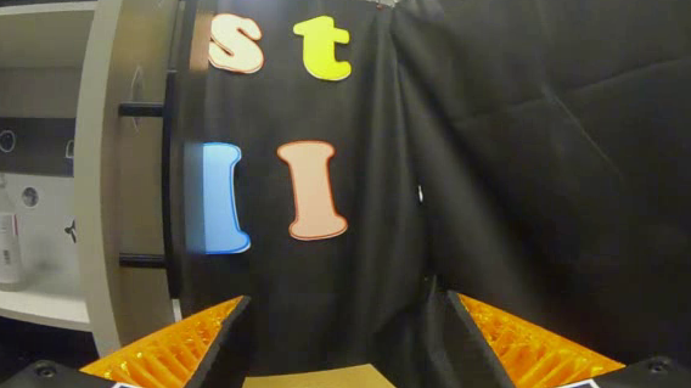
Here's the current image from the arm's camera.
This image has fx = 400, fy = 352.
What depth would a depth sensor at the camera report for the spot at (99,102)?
17.2 centimeters
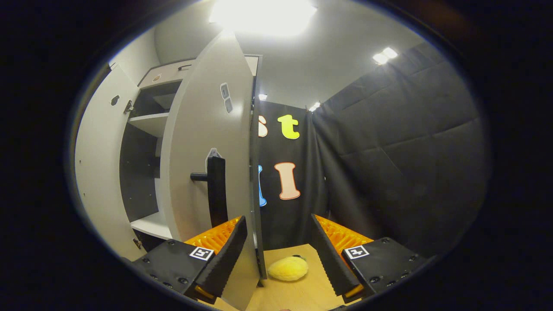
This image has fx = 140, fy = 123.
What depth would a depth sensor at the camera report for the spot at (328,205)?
100.0 centimeters
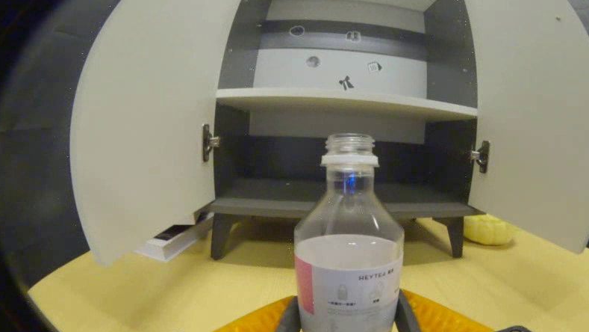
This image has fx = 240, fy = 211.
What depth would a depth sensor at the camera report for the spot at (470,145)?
35.8 centimeters
